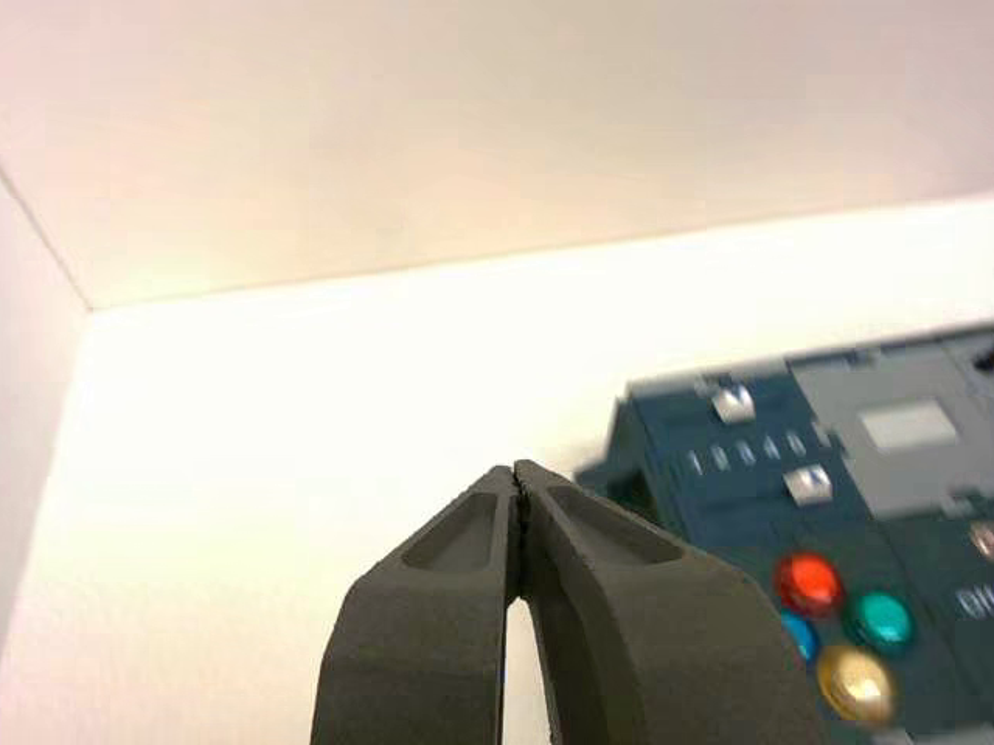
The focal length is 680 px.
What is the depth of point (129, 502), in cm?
45.9
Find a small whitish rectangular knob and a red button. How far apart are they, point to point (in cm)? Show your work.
Small whitish rectangular knob: pixel (806, 480), depth ~ 35.0 cm
Red button: pixel (806, 582), depth ~ 32.3 cm
Difference in the image plane ~ 4.7 cm
Depth difference = 35.0 - 32.3 = 2.7 cm
Total distance = sqrt(difference in the image plane**2 + depth difference**2) = sqrt(4.7**2 + 2.7**2) = 5.4 cm
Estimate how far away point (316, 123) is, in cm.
46.9
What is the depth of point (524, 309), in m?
0.55
